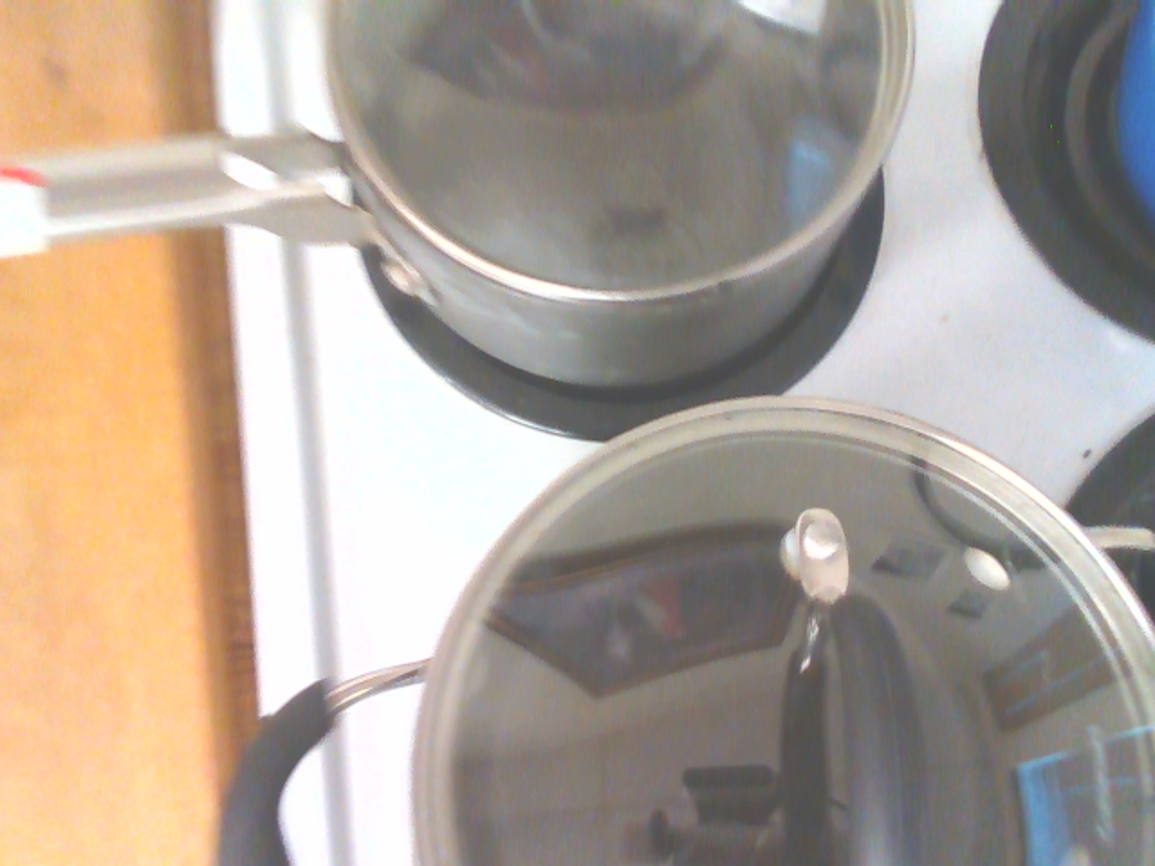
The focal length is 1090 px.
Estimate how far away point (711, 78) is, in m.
0.34
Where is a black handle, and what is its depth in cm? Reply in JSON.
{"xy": [249, 829], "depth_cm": 23.8}
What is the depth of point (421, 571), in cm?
37.6
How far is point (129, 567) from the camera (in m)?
0.36
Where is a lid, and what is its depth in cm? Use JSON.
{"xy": [600, 145], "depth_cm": 33.4}
